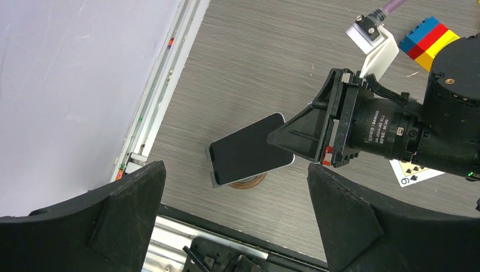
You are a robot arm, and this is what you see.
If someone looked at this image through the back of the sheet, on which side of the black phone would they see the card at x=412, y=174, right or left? left
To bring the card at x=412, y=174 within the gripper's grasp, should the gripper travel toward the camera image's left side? no
